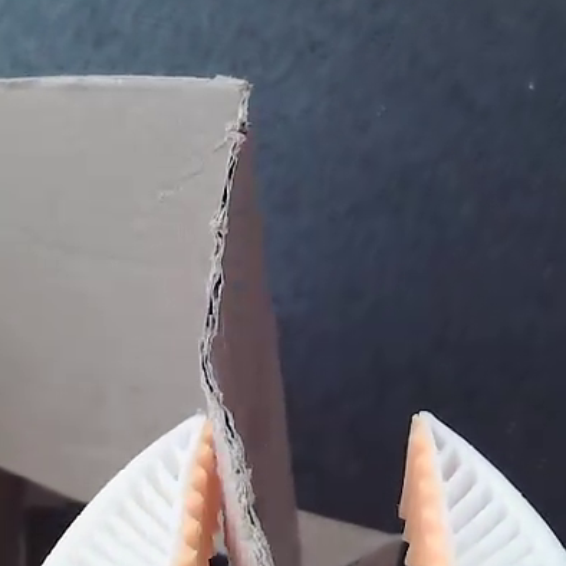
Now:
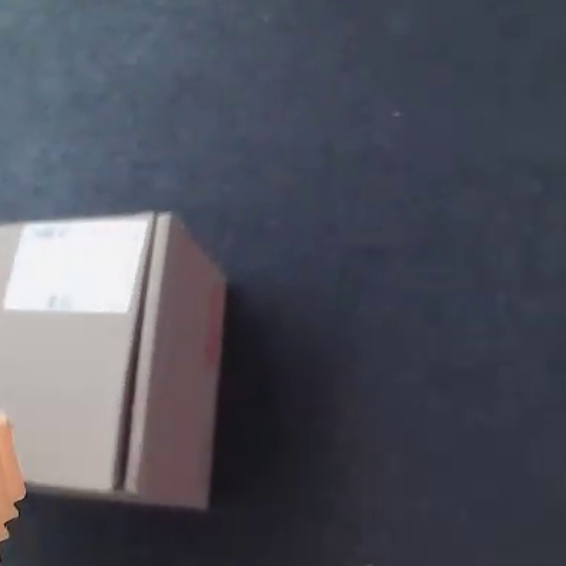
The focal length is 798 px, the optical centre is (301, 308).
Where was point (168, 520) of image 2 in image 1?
out of view
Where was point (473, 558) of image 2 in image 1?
out of view
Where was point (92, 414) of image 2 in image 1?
out of view
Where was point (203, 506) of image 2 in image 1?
out of view
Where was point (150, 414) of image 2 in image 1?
out of view
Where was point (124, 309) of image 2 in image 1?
out of view
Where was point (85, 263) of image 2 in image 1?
out of view
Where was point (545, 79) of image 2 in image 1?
out of view
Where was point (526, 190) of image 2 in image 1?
out of view
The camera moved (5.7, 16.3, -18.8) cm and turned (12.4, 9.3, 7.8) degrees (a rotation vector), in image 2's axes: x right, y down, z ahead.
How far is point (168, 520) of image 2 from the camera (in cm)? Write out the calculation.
Same point in image 1: out of view, so can't triangulate
Estimated depth ≈ 39.6 cm
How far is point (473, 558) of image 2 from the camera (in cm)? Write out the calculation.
Same point in image 1: out of view, so can't triangulate
Estimated depth ≈ 35.5 cm
